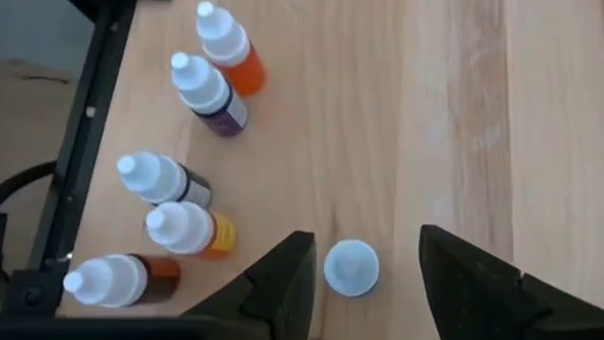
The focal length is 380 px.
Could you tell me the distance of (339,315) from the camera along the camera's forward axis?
14.6 centimetres

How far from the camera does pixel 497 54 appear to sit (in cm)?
16.4

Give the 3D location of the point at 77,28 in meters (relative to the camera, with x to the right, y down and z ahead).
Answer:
(-0.679, -0.427, 1.207)

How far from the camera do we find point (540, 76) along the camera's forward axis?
0.158m

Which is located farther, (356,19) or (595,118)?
(356,19)

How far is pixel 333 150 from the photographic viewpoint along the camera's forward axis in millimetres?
164

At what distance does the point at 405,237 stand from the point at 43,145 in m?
0.366

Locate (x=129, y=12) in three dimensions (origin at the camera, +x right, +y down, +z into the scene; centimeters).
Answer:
(-8.9, -8.1, 20.4)

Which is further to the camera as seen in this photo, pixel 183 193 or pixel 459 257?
pixel 183 193

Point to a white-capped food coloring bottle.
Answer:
(350,267)

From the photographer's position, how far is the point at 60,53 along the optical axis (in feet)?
3.905

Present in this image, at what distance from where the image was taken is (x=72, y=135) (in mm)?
191

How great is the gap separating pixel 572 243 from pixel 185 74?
157mm

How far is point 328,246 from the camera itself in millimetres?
154

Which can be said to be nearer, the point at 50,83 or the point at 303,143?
the point at 303,143

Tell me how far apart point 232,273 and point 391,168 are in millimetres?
78

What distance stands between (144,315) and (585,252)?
17.7cm

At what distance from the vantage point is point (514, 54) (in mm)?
162
